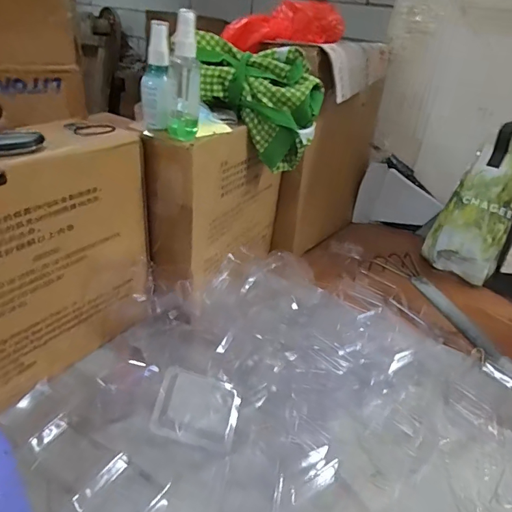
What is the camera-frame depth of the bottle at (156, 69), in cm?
50.5
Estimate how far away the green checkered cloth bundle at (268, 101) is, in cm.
61.1
